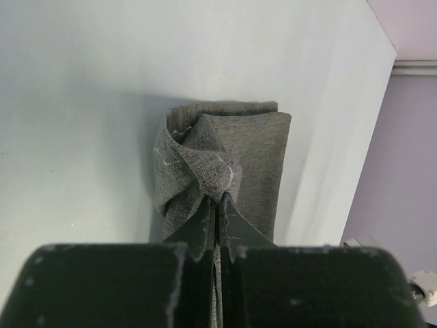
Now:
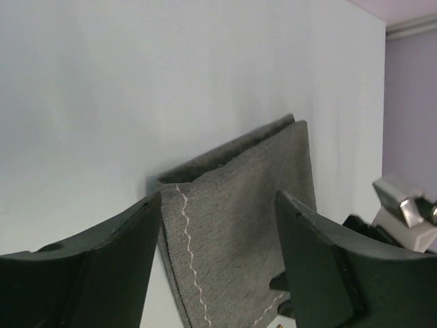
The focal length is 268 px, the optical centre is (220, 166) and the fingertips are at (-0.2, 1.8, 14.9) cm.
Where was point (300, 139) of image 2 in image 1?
[278, 135]
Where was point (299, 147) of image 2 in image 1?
[274, 144]
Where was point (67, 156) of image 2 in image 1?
out of view
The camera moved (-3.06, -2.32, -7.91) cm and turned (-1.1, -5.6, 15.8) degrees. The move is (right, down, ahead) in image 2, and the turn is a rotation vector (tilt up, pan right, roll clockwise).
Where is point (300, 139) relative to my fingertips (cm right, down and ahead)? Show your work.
In image 1: (278, 135)
Lens distortion: small
Without the rotation = (278, 135) rotated by (1.1, 5.6, -15.8) degrees = (294, 110)
Shift in y = 110 - 139 = -29 px
Pixels from centre = 110 - 166 = -56 px
Depth = (focal length · move down - pixels from centre · move ahead) / shift = (268 · (-2.32) - (-56) · (-7.91)) / (-29) = (-621.76 - 442.96) / (-29) = -1064.72 / (-29) = 36.7 cm
Right of the camera = (x - centre x) · depth / focal length = (300 - 220) · 36.7 / 268 = 11.0 cm
Down from the camera = (y - centre y) · depth / focal length = (139 - 166) · 36.7 / 268 = -3.7 cm
Offset = (right, down, depth) - fingertips = (11.0, -3.7, 36.7) - (-0.2, 1.8, 14.9) = (11.2, -5.5, 21.8) cm
Between the fingers? no
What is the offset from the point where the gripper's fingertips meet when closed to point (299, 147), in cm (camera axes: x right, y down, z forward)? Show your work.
In image 1: (274, 144)
Lens distortion: small
Without the rotation = (274, 144) rotated by (1.1, 5.6, -15.8) degrees = (293, 120)
Shift in y = 120 - 147 = -27 px
Pixels from centre = 120 - 166 = -46 px
Depth = (focal length · move down - pixels from centre · move ahead) / shift = (268 · (-2.32) - (-46) · (-7.91)) / (-27) = (-621.76 - 363.86) / (-27) = -985.62 / (-27) = 36.5 cm
Right of the camera = (x - centre x) · depth / focal length = (299 - 220) · 36.5 / 268 = 10.8 cm
Down from the camera = (y - centre y) · depth / focal length = (147 - 166) · 36.5 / 268 = -2.6 cm
Offset = (right, down, depth) - fingertips = (10.8, -2.6, 36.5) - (-0.2, 1.8, 14.9) = (11.0, -4.4, 21.6) cm
Between the fingers? no
